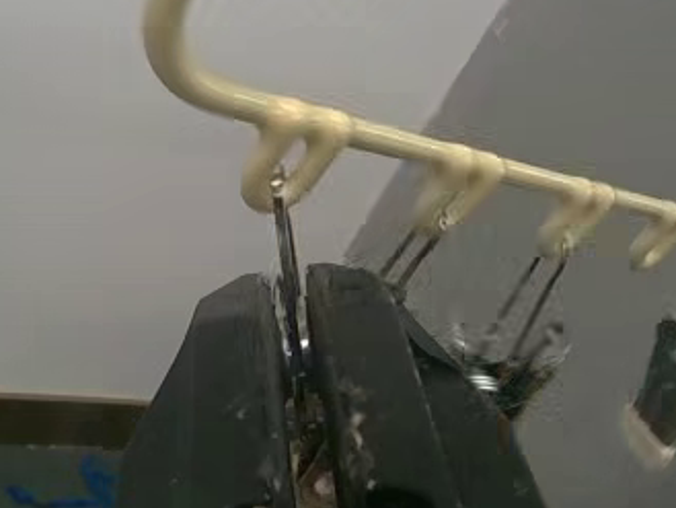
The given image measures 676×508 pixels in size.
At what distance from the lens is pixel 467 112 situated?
3.398 ft

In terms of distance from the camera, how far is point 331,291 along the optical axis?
8.9 centimetres

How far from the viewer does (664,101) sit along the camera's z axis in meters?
0.89

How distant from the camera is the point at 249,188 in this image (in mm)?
116

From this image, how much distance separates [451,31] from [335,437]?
39.06 inches

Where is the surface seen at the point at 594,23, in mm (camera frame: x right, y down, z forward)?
(281, -257, 932)

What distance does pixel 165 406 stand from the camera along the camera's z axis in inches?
2.88

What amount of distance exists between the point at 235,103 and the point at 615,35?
0.88 meters

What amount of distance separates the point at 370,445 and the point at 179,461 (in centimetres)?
1.6

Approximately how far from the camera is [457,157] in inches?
4.23

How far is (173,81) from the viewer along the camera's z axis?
0.12 metres

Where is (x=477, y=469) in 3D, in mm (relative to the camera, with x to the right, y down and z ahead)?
(11, 18, 68)

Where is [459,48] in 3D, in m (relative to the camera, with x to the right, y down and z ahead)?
(0.148, -0.259, 1.033)

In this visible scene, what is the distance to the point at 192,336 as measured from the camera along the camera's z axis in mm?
83

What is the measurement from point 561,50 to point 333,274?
92.9cm

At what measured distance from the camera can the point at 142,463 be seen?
69 mm

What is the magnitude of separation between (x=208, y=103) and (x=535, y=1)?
934 mm
